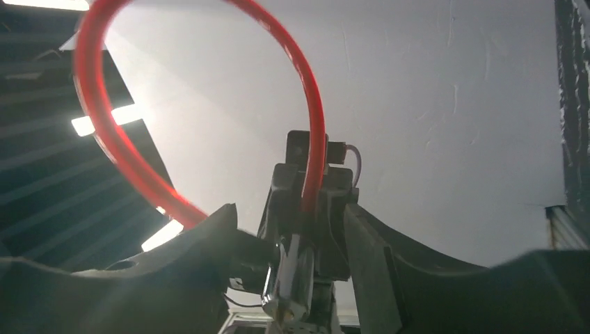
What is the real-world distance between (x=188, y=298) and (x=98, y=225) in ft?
10.099

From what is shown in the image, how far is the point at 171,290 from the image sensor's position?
6.7 centimetres

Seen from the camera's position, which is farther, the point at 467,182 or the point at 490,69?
the point at 467,182

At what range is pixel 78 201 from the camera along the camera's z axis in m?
2.515

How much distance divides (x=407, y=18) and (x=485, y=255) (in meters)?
0.553

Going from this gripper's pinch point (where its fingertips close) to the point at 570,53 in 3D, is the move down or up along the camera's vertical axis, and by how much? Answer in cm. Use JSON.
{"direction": "up", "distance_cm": 18.1}

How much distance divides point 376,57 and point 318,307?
0.484m

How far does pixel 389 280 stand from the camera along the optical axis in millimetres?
78

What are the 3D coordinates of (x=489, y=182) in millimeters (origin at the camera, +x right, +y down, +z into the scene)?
(407, 26, 627)

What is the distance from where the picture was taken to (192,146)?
84.0 centimetres

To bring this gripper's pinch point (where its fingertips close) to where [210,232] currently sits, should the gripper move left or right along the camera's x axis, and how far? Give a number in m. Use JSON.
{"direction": "left", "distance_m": 0.021}

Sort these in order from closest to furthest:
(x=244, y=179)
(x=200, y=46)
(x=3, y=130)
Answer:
(x=200, y=46)
(x=244, y=179)
(x=3, y=130)

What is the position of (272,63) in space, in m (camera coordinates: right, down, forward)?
(-0.052, -0.238, 0.674)

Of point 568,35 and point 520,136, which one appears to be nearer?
point 568,35

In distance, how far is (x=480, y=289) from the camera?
0.045 meters

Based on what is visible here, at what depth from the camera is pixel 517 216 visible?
25.05 inches

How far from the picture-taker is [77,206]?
250.2 cm

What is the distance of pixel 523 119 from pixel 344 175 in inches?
19.71

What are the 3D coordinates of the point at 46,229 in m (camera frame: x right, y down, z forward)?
(-1.939, 0.465, 2.320)

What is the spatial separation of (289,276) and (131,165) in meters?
0.103

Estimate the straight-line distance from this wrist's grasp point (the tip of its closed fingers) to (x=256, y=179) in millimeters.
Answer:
671

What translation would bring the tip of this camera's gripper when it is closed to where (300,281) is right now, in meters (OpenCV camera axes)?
(0.011, 0.046, 0.023)

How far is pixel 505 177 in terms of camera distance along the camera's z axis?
0.613 meters

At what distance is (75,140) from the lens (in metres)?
2.564

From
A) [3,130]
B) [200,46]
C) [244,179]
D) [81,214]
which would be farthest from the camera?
[81,214]

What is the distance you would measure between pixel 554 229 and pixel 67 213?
3.018 meters

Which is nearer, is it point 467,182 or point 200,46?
point 467,182
